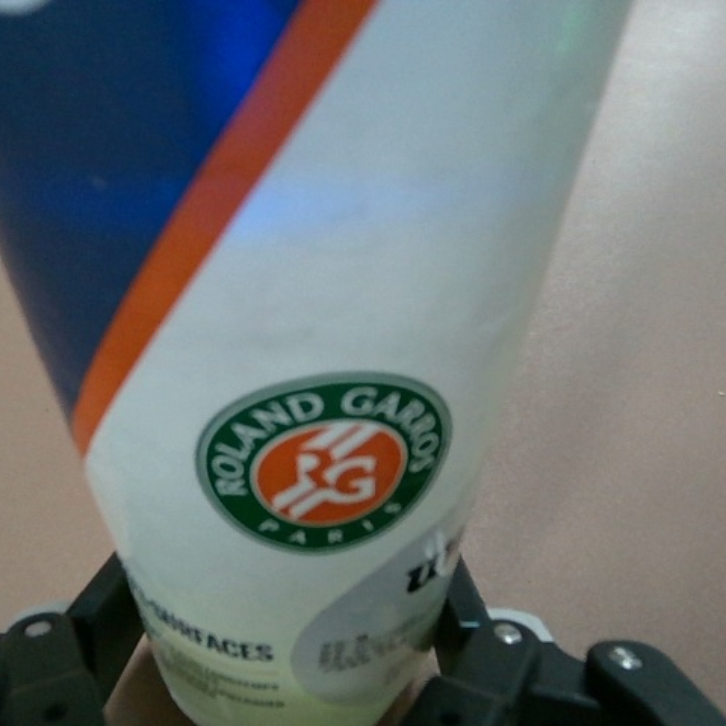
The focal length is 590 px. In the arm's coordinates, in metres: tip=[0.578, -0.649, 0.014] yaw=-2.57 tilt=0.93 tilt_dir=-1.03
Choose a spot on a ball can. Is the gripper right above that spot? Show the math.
Ball can: at (306, 348)
Where the gripper would land: (291, 612)
Error right in the image ≈ 0.006 m
Error up in the image ≈ -0.035 m (measured in the arm's xy plane; from this camera angle, the point appears above the landing spot)
Image right, in the arm's axes = (cos(yaw), sin(yaw)) = (cos(-2.57), sin(-2.57)) = (-0.841, -0.541)
Image up, in the arm's axes = (-sin(yaw), cos(yaw)) = (0.541, -0.841)
Move = error right * image right + error up * image up = 0.006 * (-0.841, -0.541) + (-0.035) * (0.541, -0.841) = (-0.024, 0.026) m
New position = tip + move = (0.578, -0.649) + (-0.024, 0.026) = (0.554, -0.623) m
Length of the move = sqrt((-0.024)^2 + 0.026^2) = 0.035 m
Lined up (within 0.02 m)? 0.035 >= 0.02, so no
